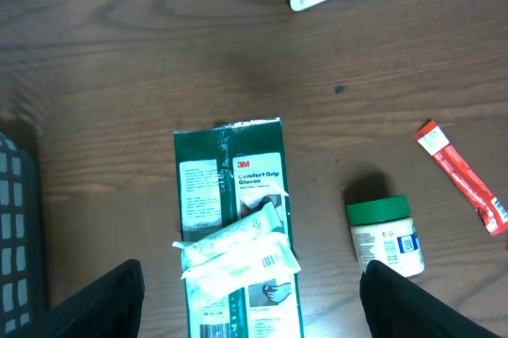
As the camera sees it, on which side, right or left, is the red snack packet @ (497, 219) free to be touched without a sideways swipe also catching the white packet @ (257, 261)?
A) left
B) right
B)
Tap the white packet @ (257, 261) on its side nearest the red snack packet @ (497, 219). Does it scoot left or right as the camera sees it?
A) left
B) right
A)
